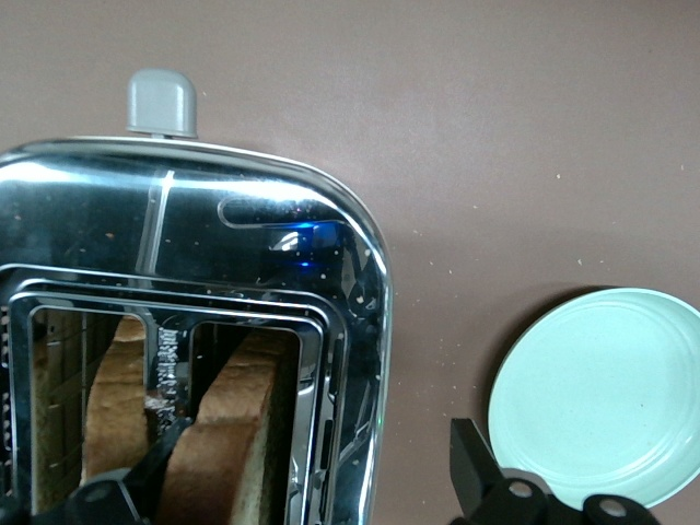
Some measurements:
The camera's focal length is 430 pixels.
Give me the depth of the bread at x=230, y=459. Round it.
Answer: 12 centimeters
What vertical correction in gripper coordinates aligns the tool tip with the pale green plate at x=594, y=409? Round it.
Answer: down 7 centimeters
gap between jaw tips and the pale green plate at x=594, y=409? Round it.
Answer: 29 centimeters
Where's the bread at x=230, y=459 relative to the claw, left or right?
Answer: left
